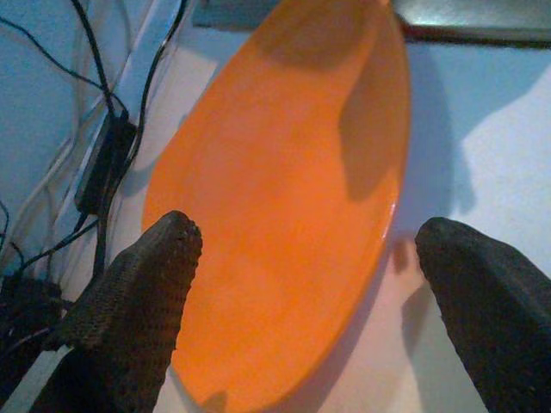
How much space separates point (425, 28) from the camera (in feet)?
0.505

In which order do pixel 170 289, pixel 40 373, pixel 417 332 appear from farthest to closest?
pixel 417 332 > pixel 170 289 > pixel 40 373

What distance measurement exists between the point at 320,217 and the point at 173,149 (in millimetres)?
184

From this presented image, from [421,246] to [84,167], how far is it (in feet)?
1.615

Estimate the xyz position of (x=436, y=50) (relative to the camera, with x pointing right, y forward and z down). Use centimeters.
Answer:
(6.8, 14.9, -7.0)

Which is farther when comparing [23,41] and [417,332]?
[23,41]

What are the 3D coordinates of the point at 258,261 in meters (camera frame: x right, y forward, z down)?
(-0.010, 0.184, 0.026)

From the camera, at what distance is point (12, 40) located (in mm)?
380

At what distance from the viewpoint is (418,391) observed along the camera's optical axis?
11.5 centimetres

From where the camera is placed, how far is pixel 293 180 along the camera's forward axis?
0.186 meters

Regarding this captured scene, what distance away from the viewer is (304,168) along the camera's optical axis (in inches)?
7.19

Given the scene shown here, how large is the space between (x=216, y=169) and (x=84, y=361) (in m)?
0.206

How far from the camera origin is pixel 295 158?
0.626 ft

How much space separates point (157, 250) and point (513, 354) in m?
0.072

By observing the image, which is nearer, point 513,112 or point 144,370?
point 144,370

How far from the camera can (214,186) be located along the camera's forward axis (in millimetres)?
251

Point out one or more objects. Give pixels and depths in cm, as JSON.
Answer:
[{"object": "plate", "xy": [284, 171], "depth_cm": 19.4}]

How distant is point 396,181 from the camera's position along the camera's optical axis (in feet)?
0.429
